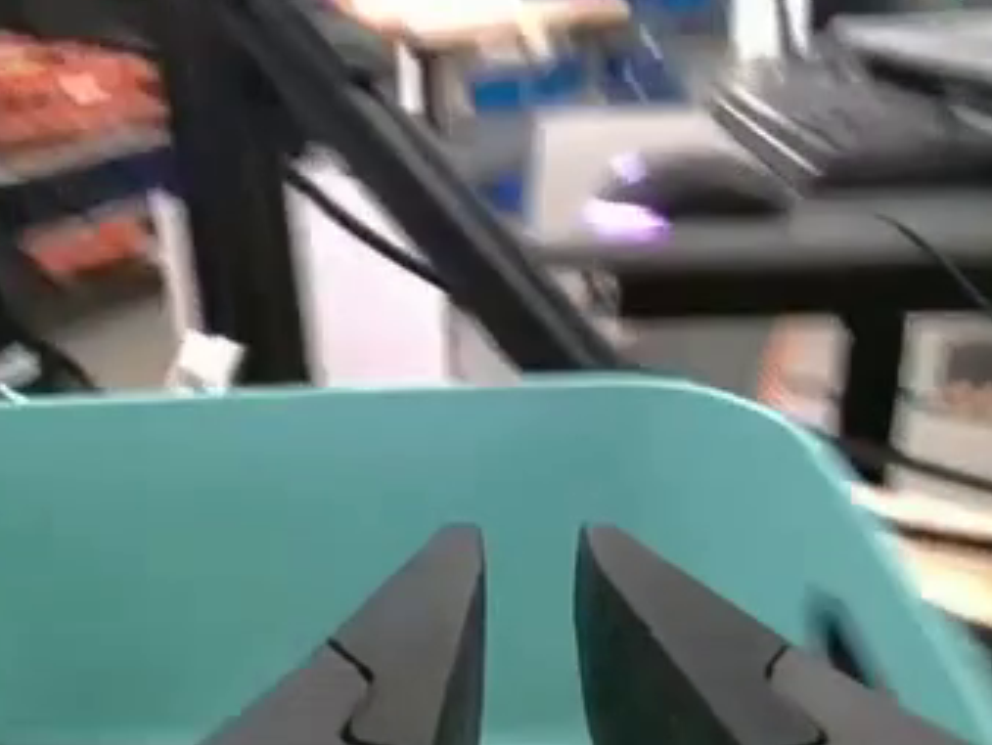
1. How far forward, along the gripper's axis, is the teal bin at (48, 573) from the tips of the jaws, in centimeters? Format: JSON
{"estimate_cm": 14.5}
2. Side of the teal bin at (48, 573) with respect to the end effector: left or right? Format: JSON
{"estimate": "left"}
